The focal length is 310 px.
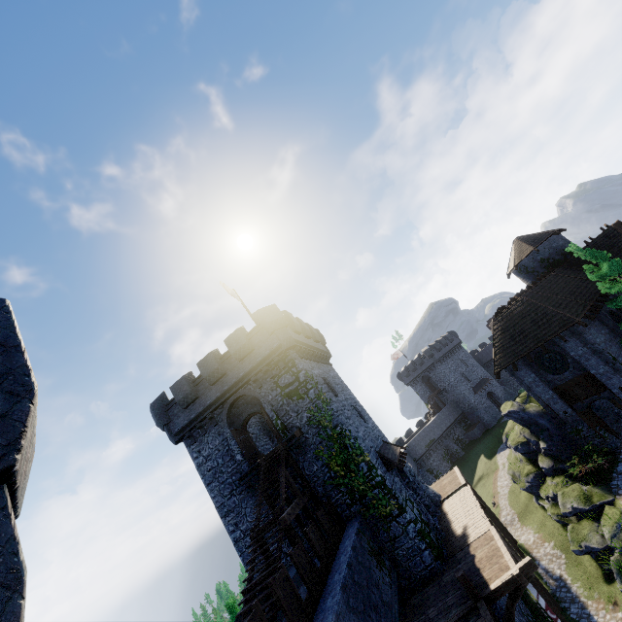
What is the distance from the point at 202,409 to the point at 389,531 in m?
13.1

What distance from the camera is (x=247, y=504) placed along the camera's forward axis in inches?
745

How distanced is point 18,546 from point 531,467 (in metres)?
30.1

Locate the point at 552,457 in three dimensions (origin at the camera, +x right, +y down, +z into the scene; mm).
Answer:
(16951, 10266, 21828)

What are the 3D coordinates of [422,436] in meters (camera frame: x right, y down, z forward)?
(18.79, 21.25, 52.50)

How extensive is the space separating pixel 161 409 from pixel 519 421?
26999mm

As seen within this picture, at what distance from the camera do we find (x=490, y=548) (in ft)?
46.0

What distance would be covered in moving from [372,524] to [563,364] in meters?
16.8

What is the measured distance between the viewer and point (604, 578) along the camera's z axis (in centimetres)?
1620

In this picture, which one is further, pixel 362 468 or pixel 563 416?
pixel 563 416

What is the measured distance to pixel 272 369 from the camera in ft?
66.8

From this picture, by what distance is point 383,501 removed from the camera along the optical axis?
16672mm

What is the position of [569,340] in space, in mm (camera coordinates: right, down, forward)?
(16853, 1936, 20312)

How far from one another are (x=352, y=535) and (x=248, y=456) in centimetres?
790

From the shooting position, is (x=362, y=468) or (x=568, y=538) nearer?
(x=362, y=468)

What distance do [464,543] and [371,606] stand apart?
312 inches

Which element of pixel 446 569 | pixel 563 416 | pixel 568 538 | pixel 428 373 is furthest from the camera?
pixel 428 373

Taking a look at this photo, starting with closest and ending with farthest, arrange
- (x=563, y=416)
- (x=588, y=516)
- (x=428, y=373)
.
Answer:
(x=588, y=516)
(x=563, y=416)
(x=428, y=373)

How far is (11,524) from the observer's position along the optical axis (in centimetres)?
233

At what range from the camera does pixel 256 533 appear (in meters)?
13.3

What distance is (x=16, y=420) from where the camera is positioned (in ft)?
8.42

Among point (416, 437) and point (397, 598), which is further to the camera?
point (416, 437)

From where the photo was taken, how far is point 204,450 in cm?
2058
